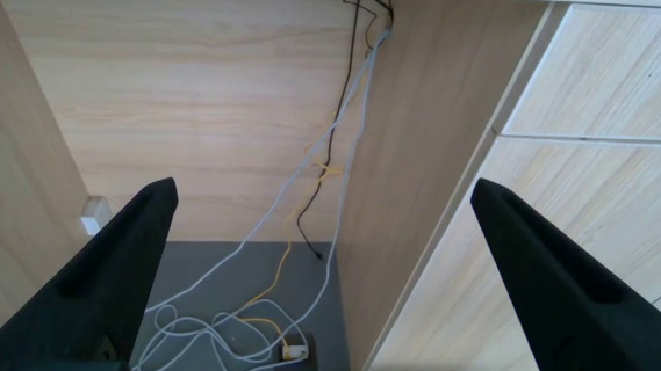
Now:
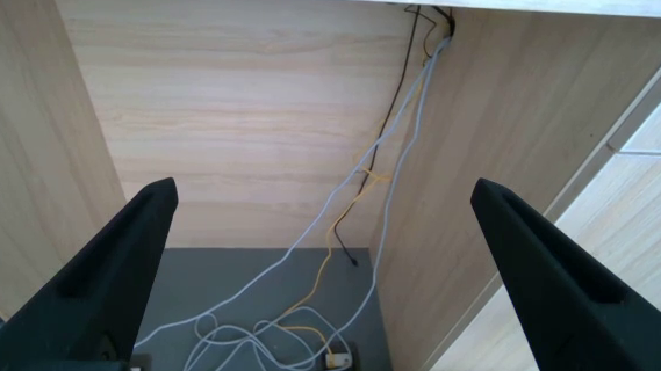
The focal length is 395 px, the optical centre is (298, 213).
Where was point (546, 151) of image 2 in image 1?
[452, 137]
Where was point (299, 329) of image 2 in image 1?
[256, 321]
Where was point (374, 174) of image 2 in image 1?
[327, 167]
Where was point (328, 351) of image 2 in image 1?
[283, 343]
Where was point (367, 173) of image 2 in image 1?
[322, 166]
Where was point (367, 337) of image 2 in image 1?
[326, 330]
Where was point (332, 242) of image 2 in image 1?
[294, 236]
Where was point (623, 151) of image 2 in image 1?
[504, 134]
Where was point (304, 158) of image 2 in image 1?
[261, 151]
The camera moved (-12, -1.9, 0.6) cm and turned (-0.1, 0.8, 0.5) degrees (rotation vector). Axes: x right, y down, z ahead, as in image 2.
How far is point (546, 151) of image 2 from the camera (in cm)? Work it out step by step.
Same point in image 1: (452, 137)
Lens distortion: small
With the camera's turn undone = (452, 137) rotated by (0.1, -0.8, -0.5) degrees = (445, 135)
Shift in x = 445 − 546 = -101 px
Pixels from centre = 445 − 298 = 147 px
Depth = (focal length × move right − pixels from centre × move ahead) / shift = (395 × (-12) − 147 × 0.6) / (-101) = (-4740 − 88.2) / (-101) = -4828.2 / (-101) = 47.8 cm
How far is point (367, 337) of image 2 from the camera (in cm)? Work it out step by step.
Same point in image 1: (326, 330)
Lens distortion: small
With the camera's turn undone = (326, 330) rotated by (0.1, -0.8, -0.5) degrees = (321, 329)
Shift in x = 321 − 367 = -46 px
Pixels from centre = 321 − 298 = 23 px
Depth = (focal length × move right − pixels from centre × move ahead) / shift = (395 × (-12) − 23 × 0.6) / (-46) = (-4740 − 13.8) / (-46) = -4753.8 / (-46) = 103.3 cm
